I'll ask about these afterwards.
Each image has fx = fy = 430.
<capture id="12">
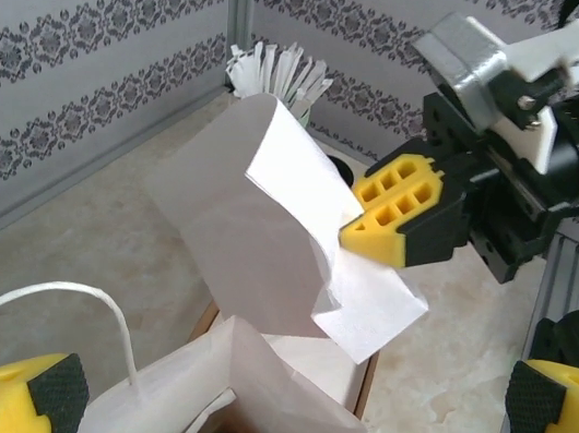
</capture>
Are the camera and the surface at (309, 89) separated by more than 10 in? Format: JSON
{"result": true}
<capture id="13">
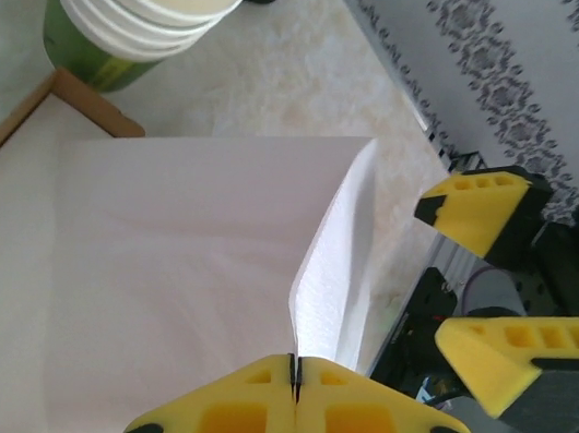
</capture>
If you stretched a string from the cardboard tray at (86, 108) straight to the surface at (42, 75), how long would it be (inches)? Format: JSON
{"result_in": 1.7}
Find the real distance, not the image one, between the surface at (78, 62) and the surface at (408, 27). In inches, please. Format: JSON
{"result_in": 17.7}
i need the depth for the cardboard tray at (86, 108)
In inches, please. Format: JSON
{"result_in": 11.4}
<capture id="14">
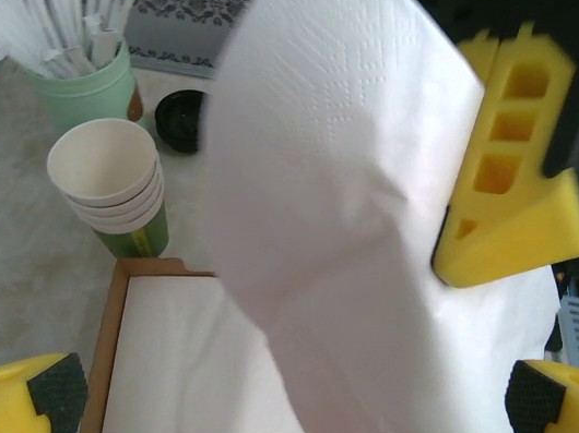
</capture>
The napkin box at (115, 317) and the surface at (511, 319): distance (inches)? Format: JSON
{"result_in": 15.1}
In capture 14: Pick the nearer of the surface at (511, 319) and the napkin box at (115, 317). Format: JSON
{"result": "surface at (511, 319)"}
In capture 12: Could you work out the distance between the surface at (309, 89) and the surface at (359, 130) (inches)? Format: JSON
{"result_in": 11.4}
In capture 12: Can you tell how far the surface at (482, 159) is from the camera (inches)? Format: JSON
{"result_in": 8.7}
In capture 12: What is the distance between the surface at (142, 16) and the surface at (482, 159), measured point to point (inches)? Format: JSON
{"result_in": 25.8}
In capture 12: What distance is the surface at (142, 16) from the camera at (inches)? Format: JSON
{"result_in": 27.5}
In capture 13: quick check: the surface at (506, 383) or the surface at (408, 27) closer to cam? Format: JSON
{"result": "surface at (506, 383)"}
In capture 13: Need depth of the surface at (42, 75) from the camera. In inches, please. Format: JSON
{"result_in": 11.7}
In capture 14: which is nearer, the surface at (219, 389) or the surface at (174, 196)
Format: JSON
{"result": "surface at (219, 389)"}
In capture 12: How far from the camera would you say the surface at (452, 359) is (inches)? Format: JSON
{"result_in": 22.8}
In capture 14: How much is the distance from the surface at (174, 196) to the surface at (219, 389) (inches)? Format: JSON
{"result_in": 9.4}
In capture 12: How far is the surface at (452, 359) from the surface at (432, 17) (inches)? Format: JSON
{"result_in": 20.9}
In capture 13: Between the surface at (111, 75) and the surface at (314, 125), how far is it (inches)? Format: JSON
{"result_in": 8.9}
